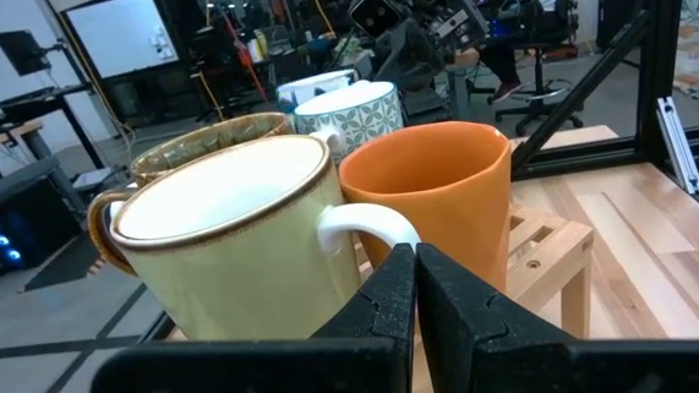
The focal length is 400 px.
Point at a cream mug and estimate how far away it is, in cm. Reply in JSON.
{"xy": [230, 236], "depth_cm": 13.1}
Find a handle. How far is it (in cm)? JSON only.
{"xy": [113, 195], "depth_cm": 24.9}
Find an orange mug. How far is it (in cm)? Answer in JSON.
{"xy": [429, 170], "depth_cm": 23.8}
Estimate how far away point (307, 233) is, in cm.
14.6
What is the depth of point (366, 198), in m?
0.18
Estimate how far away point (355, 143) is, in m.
0.29
